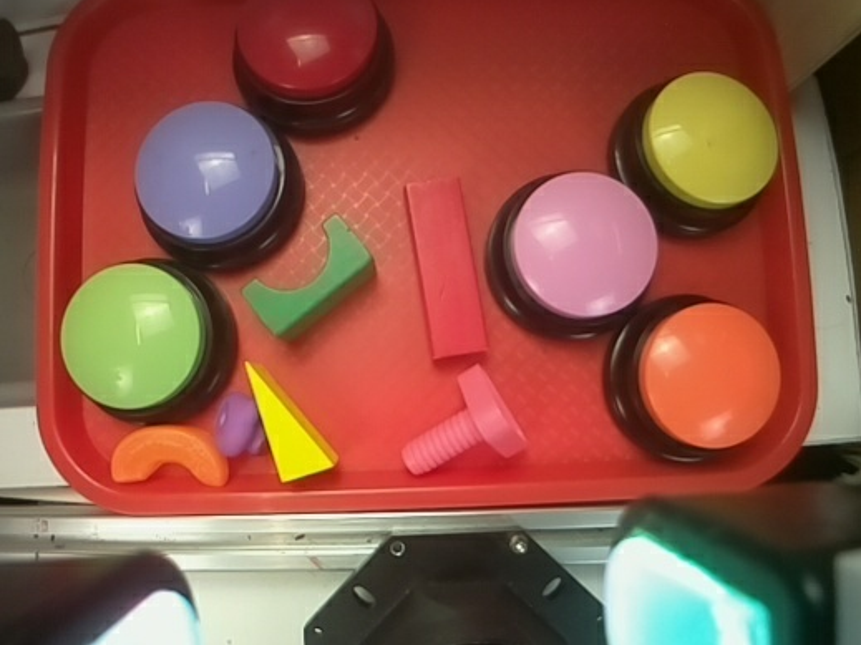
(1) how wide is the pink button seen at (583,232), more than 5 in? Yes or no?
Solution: no
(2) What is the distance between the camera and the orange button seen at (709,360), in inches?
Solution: 10.1 in
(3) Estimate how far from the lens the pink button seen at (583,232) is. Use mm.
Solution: 259 mm
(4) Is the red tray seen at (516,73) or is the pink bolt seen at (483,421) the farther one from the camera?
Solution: the red tray
